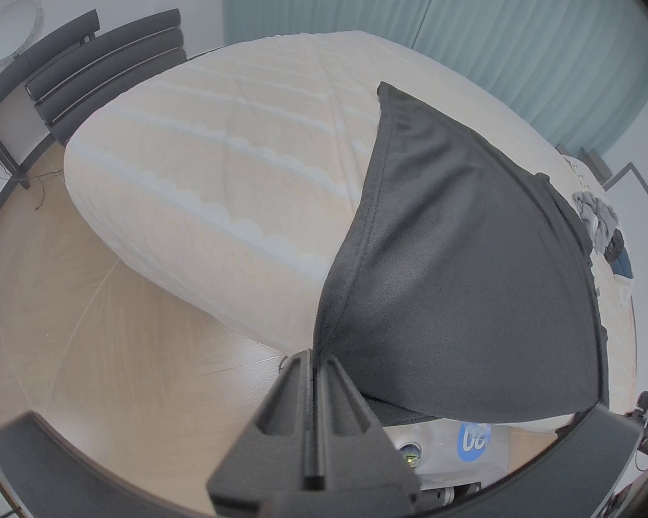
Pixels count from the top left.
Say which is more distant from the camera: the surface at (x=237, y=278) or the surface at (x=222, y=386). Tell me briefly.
I think the surface at (x=222, y=386).
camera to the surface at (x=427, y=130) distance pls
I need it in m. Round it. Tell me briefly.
0.24 metres or so.
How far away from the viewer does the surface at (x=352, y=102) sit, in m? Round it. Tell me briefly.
Its depth is about 0.24 metres.
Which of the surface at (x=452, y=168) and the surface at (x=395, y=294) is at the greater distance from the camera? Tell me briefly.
The surface at (x=452, y=168) is more distant.
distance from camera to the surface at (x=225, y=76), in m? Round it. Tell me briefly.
The camera is 0.22 metres from the surface at (x=225, y=76).
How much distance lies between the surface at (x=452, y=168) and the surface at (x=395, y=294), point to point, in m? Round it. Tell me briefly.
~0.17 metres
